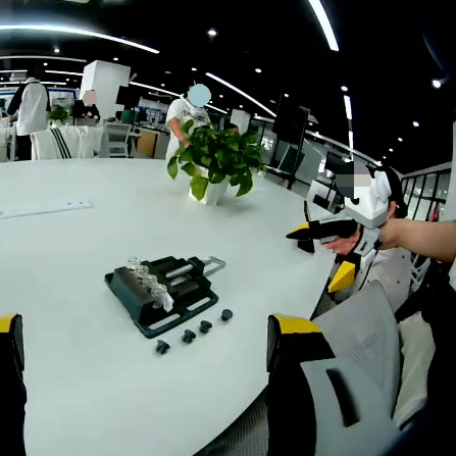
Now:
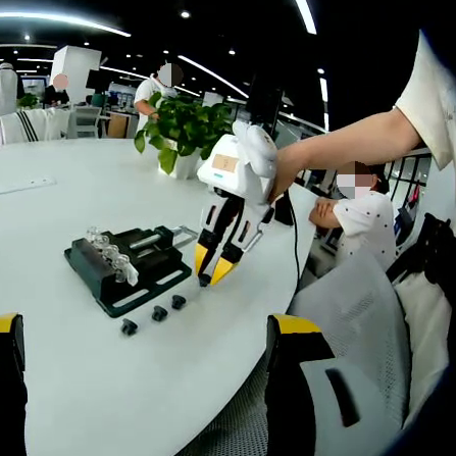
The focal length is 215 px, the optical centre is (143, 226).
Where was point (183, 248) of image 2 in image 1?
[211, 276]
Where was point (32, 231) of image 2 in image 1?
[72, 253]
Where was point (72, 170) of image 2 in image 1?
[107, 193]
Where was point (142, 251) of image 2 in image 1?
[175, 279]
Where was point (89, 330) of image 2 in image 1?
[127, 348]
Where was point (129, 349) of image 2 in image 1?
[159, 367]
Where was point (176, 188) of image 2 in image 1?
[206, 215]
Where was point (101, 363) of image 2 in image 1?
[136, 377]
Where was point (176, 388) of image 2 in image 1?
[199, 400]
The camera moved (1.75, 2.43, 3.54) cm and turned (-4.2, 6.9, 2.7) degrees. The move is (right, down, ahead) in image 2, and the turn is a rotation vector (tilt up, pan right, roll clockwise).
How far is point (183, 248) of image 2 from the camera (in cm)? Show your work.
Same point in image 1: (211, 276)
Lens distortion: too large to triangulate
Depth ≈ 39.9 cm
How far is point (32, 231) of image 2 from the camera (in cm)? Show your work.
Same point in image 1: (72, 253)
Lens distortion: too large to triangulate
Depth ≈ 35.8 cm
